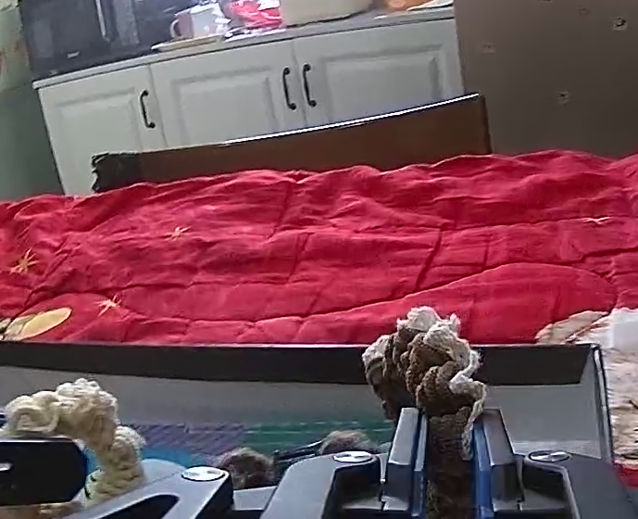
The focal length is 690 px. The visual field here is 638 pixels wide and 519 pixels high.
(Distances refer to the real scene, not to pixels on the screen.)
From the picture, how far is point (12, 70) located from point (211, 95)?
0.814 metres

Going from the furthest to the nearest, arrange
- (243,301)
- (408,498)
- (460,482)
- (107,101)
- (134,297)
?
(107,101) → (134,297) → (243,301) → (460,482) → (408,498)

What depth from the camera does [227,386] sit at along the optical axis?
0.269 metres

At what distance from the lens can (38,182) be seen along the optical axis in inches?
87.31

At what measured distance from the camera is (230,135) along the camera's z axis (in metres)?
1.894

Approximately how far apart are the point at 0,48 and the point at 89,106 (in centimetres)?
43.6

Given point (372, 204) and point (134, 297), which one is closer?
point (134, 297)

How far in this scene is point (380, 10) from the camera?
179.8 cm

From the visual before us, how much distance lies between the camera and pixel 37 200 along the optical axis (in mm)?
635

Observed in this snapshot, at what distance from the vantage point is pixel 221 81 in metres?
1.836

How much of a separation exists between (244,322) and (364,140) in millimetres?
399

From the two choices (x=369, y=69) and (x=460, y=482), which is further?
(x=369, y=69)

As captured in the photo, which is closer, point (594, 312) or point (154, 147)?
point (594, 312)

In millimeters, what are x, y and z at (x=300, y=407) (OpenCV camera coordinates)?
(-8, 55, 257)

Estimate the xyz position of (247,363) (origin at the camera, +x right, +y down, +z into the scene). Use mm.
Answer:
(-28, 39, 263)

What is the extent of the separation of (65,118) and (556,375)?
2.098 meters

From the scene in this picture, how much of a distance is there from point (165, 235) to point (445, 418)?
1.275ft

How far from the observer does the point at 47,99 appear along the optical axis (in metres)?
2.052

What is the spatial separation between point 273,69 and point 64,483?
1.692 metres

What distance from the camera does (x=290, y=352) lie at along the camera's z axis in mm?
253

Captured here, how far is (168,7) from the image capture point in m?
1.996

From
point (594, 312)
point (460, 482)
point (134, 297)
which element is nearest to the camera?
point (460, 482)

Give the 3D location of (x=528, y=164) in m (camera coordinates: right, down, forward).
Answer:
(0.151, -0.070, 0.483)
